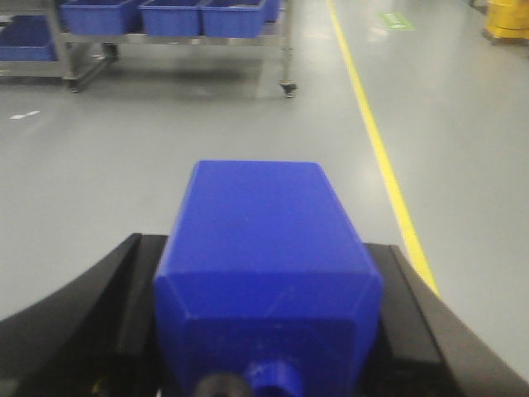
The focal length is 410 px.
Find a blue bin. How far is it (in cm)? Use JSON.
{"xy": [166, 16], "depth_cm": 236.4}
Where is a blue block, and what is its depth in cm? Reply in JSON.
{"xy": [269, 280], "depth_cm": 7.8}
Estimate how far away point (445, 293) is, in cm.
132.0
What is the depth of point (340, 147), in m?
2.078
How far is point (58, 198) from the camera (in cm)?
176.6
